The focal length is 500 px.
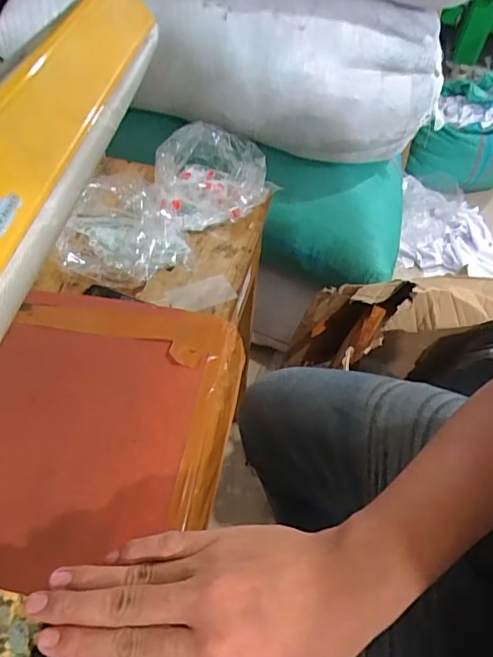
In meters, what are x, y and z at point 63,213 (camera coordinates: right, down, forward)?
(-0.071, -0.045, 0.194)

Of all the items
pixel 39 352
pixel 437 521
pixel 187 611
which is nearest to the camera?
pixel 187 611

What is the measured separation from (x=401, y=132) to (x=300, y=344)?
19.13 inches

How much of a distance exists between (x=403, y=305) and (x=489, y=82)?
1291 millimetres

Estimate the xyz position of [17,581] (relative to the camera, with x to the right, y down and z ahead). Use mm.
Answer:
(-154, 170, 335)

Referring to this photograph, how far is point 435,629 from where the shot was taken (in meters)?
0.377

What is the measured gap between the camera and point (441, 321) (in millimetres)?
1006

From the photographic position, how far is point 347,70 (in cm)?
93.6

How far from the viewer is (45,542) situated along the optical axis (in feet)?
1.162

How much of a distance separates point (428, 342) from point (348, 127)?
55.5 centimetres

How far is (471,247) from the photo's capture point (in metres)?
1.806

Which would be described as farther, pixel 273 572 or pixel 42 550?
pixel 42 550

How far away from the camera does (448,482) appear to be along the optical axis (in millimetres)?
322

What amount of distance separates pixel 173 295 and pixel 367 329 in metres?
0.451

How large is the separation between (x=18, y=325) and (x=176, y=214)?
36.0cm

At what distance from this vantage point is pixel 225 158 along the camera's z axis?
86.1 centimetres

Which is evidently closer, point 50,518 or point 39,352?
point 50,518

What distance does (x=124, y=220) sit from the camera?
30.46 inches

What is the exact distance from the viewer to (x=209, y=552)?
0.992 ft

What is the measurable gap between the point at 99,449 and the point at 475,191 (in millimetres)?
1934

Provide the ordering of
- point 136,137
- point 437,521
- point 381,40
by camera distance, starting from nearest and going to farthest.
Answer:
point 437,521 < point 381,40 < point 136,137

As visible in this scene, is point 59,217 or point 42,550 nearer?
point 59,217

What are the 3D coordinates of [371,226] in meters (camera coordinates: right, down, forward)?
(0.294, -0.240, 1.177)
